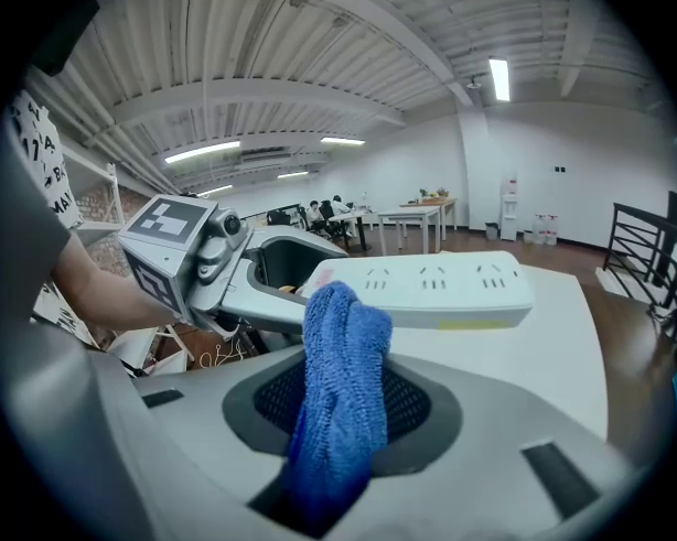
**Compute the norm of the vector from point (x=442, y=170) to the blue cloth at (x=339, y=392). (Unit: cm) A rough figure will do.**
433 centimetres

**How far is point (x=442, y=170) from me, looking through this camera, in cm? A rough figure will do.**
294 centimetres

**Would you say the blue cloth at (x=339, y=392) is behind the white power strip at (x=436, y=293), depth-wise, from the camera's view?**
no

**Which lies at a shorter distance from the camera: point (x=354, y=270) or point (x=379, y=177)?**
point (x=354, y=270)

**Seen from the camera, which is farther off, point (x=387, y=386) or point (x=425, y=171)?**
point (x=425, y=171)

